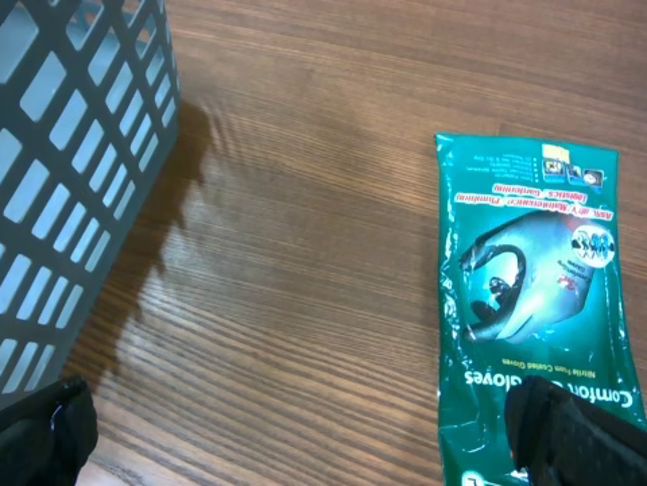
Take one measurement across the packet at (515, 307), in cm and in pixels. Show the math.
Actual size ≈ 12.4 cm
Edges: (442, 310), (621, 305)
Size in pixels = √((621 - 442)² + (310 - 305)²) = 179 px
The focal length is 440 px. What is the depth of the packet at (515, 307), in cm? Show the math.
Depth = focal length · actual size / size in pixels = 440 · 12.4 / 179 = 30.5 cm
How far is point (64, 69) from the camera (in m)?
0.180
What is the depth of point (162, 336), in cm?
30.4
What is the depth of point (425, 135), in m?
0.360
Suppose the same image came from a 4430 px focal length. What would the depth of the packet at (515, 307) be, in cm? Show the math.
Depth = focal length · actual size / size in pixels = 4430 · 12.4 / 179 = 306.9 cm
